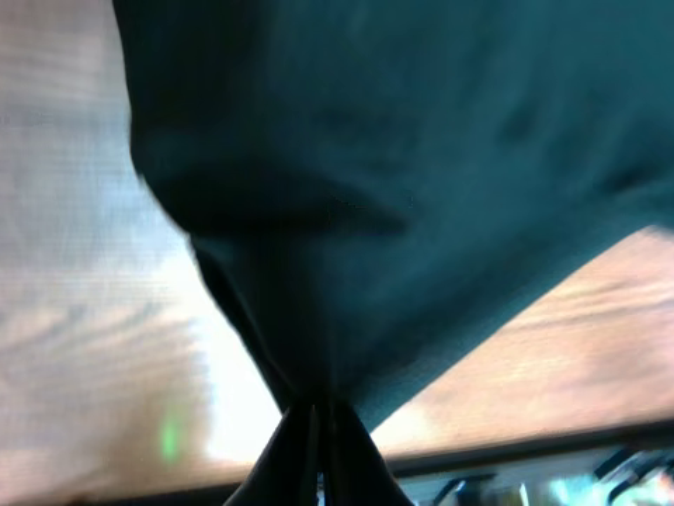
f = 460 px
Q1. Measure the straight-line distance from pixel <421, 478> to pixel <306, 401>. [centimeters] No need to be exact. Format: JSON
A1. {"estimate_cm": 34}

Q2. Give me the range from the camera to pixel <306, 401>. [centimeters] No need to be exact. Format: JSON
A2. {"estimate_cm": 9}

Q3. What's the additional depth of pixel <421, 478> compared with pixel <551, 38>, in centimeters? No need to be exact. Format: JSON
A3. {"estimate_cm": 22}

Q4. From the camera's point of view, how much farther is pixel <430, 276> than pixel <639, 38>, in centimeters? No need to be exact. Format: JSON
A4. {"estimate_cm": 6}

Q5. How far from the camera would you say pixel <281, 435> is, in centimeters? No need to be exact. Format: JSON
A5. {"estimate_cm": 7}

Q6. How distant is pixel <639, 38> from pixel <181, 232>, in centimeters? No need to be exact. Format: JSON
A6. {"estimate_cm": 18}

Q7. Give me the range from the camera to pixel <181, 232>. [centimeters] No need to be exact. Format: JSON
A7. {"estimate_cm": 17}

Q8. distance from pixel <281, 435> to pixel <430, 276>, in centimeters? No need to be exact. Format: JSON
A8. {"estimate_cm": 16}

